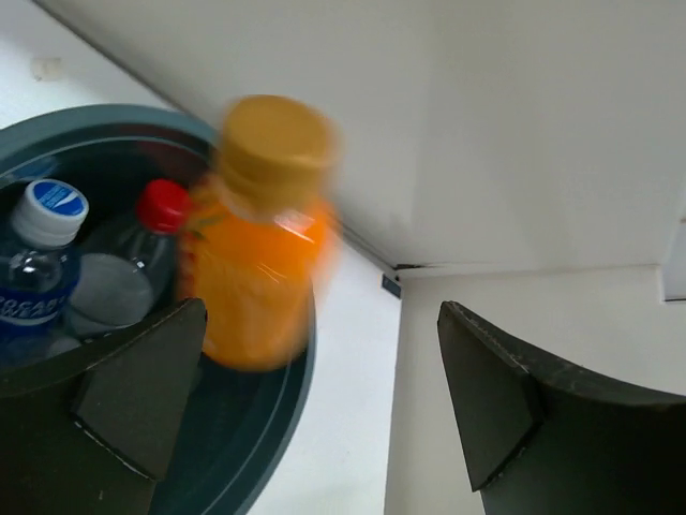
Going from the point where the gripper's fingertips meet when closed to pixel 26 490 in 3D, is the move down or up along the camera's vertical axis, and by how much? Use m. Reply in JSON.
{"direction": "down", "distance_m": 0.021}

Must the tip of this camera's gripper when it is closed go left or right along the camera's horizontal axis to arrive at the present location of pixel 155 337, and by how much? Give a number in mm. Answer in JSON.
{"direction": "left", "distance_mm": 42}

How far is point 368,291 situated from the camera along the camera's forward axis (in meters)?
0.894

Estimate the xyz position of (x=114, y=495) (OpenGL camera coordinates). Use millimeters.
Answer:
(-49, -52, -92)

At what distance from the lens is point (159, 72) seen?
46.9 centimetres

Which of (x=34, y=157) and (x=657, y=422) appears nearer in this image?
(x=657, y=422)

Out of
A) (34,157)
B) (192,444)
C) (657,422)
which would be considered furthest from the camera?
(192,444)

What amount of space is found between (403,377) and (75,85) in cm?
86.1

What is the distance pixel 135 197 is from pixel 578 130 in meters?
0.457

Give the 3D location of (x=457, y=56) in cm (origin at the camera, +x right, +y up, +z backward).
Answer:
(11.4, 19.1, -38.9)

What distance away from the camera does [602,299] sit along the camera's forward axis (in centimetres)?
83.5

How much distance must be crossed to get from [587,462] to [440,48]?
39.8 cm

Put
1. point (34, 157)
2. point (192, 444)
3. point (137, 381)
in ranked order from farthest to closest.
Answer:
point (192, 444) → point (34, 157) → point (137, 381)

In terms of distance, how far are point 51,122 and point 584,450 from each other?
0.715 ft

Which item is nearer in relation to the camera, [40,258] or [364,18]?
[40,258]

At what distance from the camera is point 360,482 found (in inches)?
31.97

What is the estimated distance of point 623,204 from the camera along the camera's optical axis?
0.604 meters

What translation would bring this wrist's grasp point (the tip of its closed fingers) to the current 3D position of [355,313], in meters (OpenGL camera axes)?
(0.046, -0.087, -0.693)

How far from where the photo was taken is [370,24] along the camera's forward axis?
36.9 cm

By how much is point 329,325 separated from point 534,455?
0.689 m

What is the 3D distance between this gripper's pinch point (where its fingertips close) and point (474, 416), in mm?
62

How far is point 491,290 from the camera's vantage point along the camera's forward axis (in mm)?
964

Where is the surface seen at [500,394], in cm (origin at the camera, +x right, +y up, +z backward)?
(3.7, -3.0, -9.3)

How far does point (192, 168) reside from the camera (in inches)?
10.12

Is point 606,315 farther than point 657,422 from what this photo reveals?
Yes

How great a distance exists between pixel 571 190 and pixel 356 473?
0.623 meters

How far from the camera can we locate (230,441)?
0.279 meters
